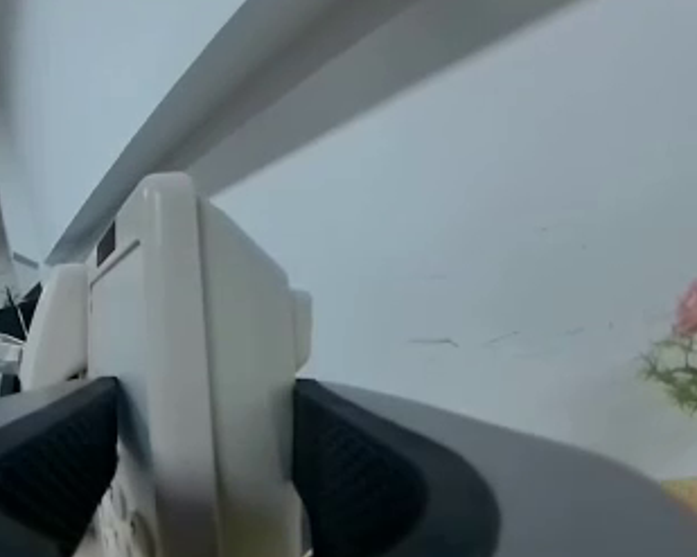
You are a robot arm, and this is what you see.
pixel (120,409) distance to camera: 8.4 cm.
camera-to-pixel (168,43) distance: 39.5 cm.
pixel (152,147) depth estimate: 64.8 cm.
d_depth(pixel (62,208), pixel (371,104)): 58.1 cm.
